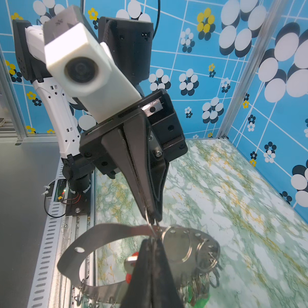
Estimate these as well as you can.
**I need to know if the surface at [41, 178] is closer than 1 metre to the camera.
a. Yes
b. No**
a.

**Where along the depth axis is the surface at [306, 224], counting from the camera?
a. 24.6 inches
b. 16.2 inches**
a.

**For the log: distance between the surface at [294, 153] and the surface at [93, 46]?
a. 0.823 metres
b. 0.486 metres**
a.

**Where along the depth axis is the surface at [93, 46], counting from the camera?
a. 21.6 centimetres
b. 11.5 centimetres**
b.

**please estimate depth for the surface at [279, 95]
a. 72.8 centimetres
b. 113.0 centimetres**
a.

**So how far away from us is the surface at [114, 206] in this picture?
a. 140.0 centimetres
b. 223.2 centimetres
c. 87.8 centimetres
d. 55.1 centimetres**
d.

